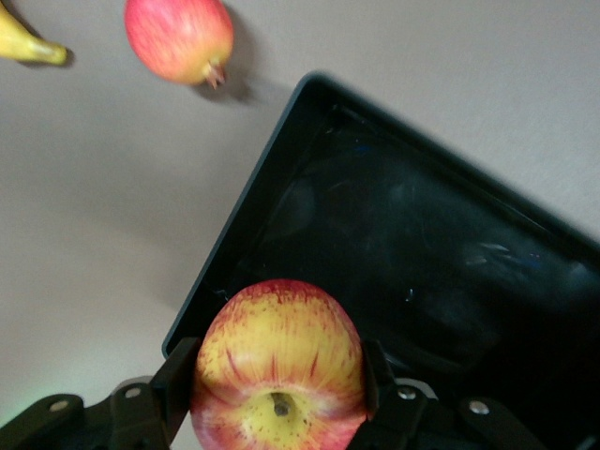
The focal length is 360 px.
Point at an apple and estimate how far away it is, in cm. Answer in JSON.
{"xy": [277, 367], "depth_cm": 12.3}
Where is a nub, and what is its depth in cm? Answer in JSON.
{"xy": [216, 74], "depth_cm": 27.7}
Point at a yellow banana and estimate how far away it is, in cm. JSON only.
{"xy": [26, 42], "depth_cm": 31.3}
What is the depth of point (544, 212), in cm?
24.2
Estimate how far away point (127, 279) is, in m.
0.386
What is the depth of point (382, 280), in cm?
34.8
